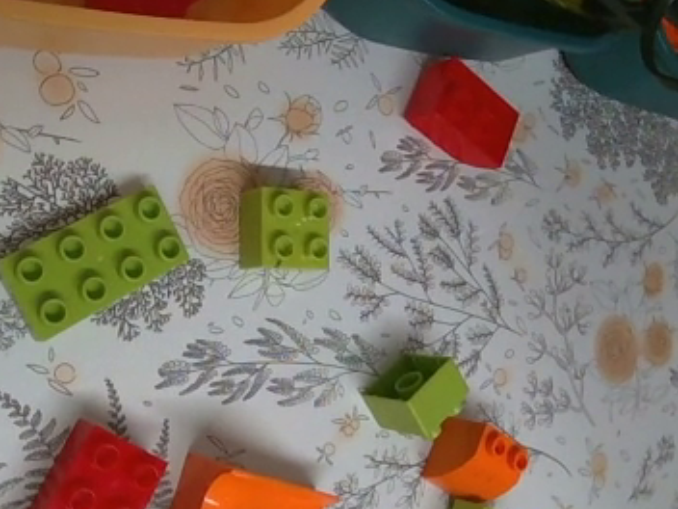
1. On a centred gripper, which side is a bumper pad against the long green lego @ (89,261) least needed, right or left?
Right
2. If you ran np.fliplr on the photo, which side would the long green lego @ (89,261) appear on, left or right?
Right
